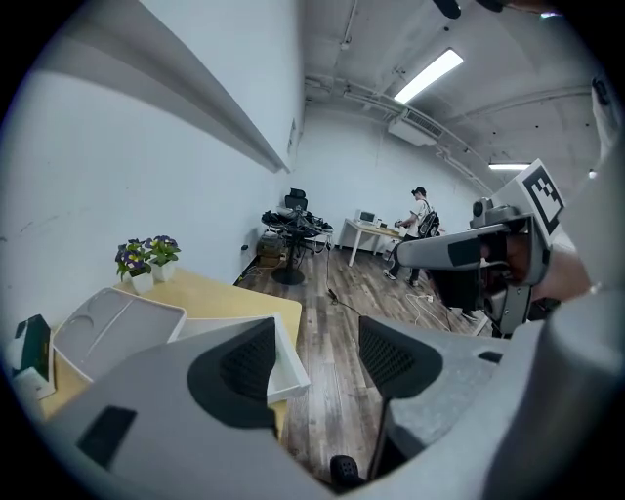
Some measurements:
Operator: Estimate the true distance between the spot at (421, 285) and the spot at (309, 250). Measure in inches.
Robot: 88.1 in
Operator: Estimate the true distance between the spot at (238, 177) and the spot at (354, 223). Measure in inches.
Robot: 83.3 in
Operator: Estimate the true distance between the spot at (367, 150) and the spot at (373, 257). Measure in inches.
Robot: 94.1 in
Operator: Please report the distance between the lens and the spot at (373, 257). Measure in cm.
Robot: 331.5 cm
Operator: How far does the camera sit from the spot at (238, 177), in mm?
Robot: 1058 mm
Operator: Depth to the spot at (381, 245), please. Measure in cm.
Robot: 345.3 cm
